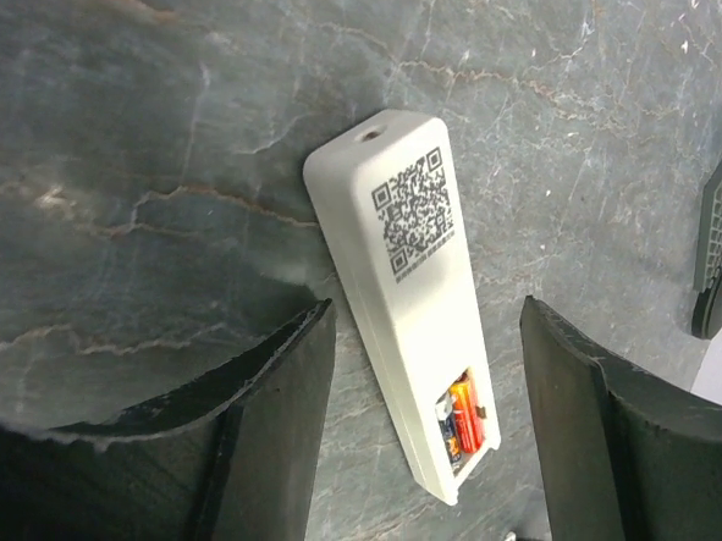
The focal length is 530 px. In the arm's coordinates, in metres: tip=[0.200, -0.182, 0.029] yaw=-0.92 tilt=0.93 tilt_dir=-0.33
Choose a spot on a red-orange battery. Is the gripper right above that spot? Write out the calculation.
Red-orange battery: at (467, 419)
Spot straight below the gripper: (421, 315)
Offset right in the image ≈ 0.029 m
Offset up in the image ≈ -0.058 m
Image right, in the arm's axes = (cos(yaw), sin(yaw)) = (cos(-0.92), sin(-0.92)) = (0.606, -0.796)
Image up, in the arm's axes = (-sin(yaw), cos(yaw)) = (0.796, 0.606)
Move = offset right × image right + offset up × image up = 0.029 × (0.606, -0.796) + (-0.058) × (0.796, 0.606) = (-0.029, -0.058) m
Goal = tip + move = (0.200, -0.182) + (-0.029, -0.058) = (0.171, -0.240) m
Length of the move = √((-0.029)² + (-0.058)²) = 0.065 m
Lined up (within 0.02 m)? 0.065 ≥ 0.02, so no
